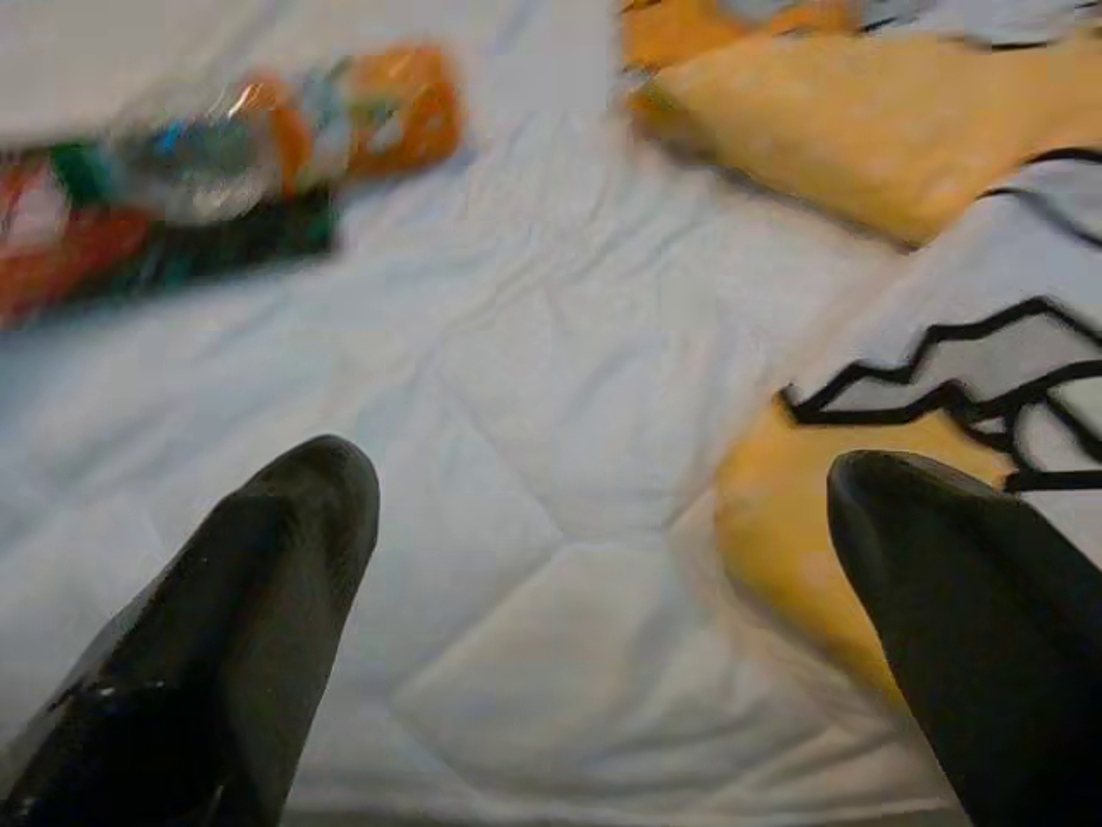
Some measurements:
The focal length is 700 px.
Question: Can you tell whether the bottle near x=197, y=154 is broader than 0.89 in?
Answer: Yes.

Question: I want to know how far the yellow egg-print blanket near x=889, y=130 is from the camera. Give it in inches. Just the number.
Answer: 11.9

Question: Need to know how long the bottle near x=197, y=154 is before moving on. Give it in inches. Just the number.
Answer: 6.6

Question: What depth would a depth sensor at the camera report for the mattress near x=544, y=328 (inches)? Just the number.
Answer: 11.3

